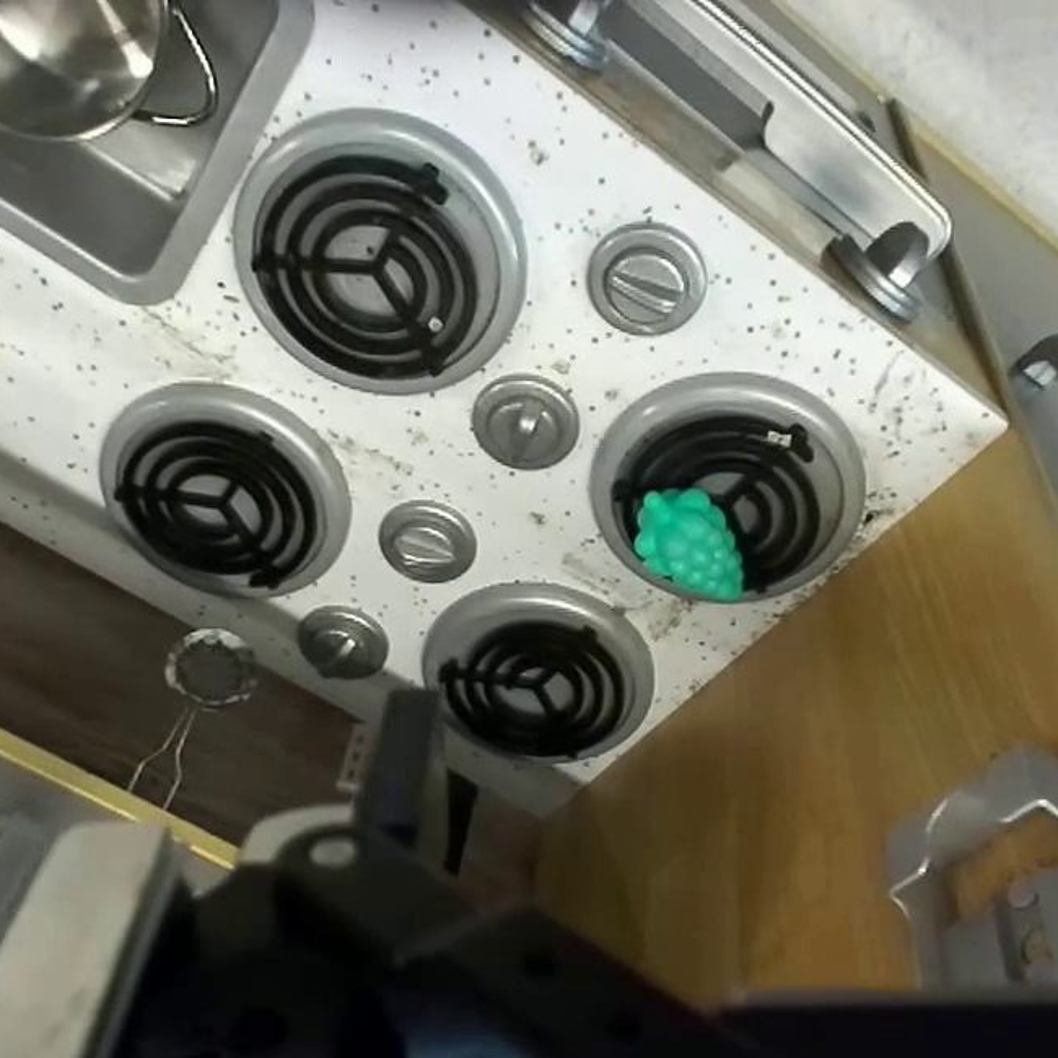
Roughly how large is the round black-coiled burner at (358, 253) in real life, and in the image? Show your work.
Actual size ≈ 10.4 cm
Edge pixels: (326, 161), (402, 377)
Size in pixels = √((402 - 326)² + (377 - 161)²) = 229 px
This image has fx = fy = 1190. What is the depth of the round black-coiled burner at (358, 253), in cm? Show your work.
Distance from the camera = focal length · actual size / size in pixels = 1190 · 10.4 / 229 = 54.0 cm
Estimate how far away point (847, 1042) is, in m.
0.091
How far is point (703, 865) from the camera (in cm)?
59.0
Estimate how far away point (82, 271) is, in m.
0.567
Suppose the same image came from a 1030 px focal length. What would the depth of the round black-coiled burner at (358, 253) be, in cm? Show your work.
Distance from the camera = focal length · actual size / size in pixels = 1030 · 10.4 / 229 = 46.8 cm
